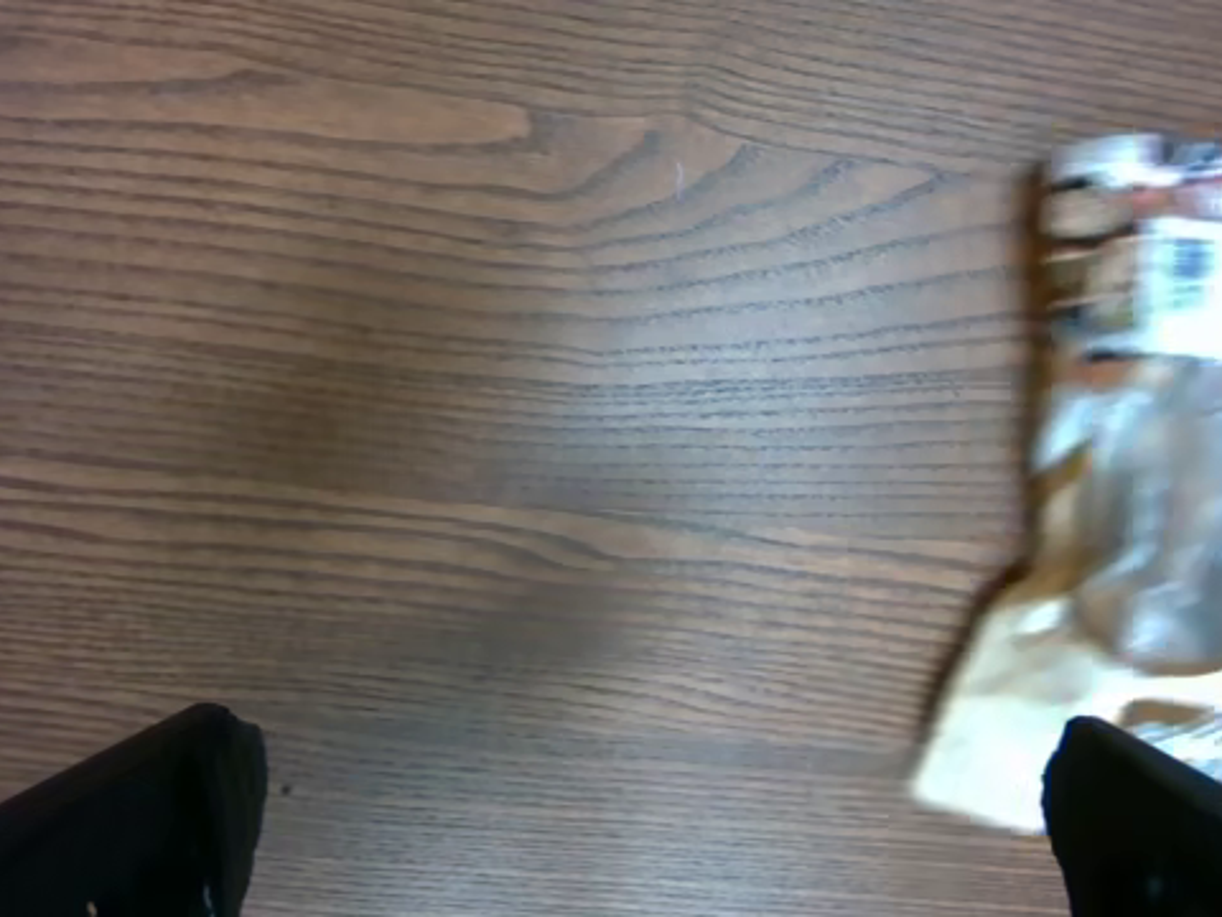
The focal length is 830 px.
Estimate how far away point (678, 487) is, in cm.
26.6
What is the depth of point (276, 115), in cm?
24.5
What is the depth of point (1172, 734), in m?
0.292
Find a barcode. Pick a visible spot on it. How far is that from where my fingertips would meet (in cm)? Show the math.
Where the fingertips would meet: pixel (640, 754), depth ≈ 9.5 cm
Barcode: pixel (1190, 253), depth ≈ 27.5 cm
Ahead = object depth − fingertip depth = 27.5 − 9.5 = 18.0 cm
Right of the fingertips ≈ 18.3 cm
Down from the fingertips ≈ -10.4 cm
Straight-line distance = √(ahead² + right² + down²) = √(18.0² + 18.3² + (-10.4)²) = 27.7 cm
